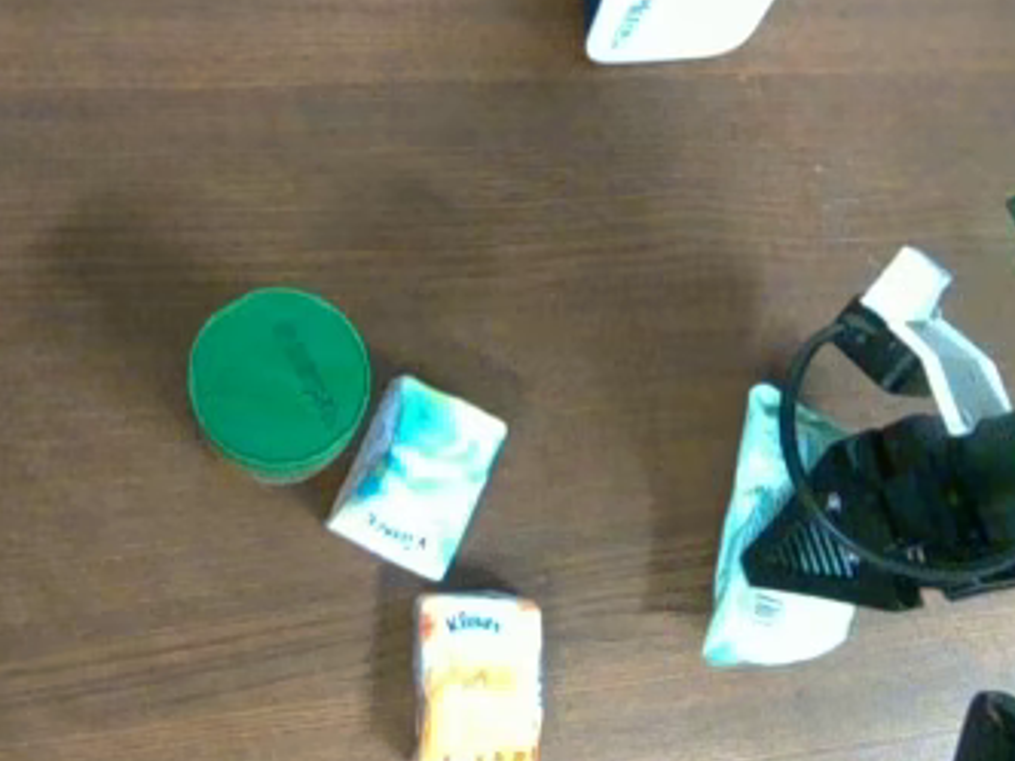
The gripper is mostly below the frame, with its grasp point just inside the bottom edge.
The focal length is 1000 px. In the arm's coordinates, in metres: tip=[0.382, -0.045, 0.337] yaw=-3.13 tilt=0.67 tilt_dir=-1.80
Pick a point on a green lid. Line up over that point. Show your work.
Green lid: pixel (279, 371)
Spot straight below the gripper: (315, 631)
Gap right in the image ≈ -0.020 m
Gap up in the image ≈ 0.096 m
Image right, in the arm's axes = (cos(yaw), sin(yaw)) = (cos(-3.13), sin(-3.13)) = (-1.000, -0.012)
Image up, in the arm's axes = (-sin(yaw), cos(yaw)) = (0.012, -1.000)
Move = gap right × image right + gap up × image up = -0.020 × (-1.000, -0.012) + 0.096 × (0.012, -1.000) = (0.021, -0.096) m
Goal = tip + move = (0.382, -0.045) + (0.021, -0.096) = (0.403, -0.141) m
Length of the move = √(0.021² + (-0.096)²) = 0.098 m
Lined up to begin with (within 0.02 m)? 0.098 ≥ 0.02, so no
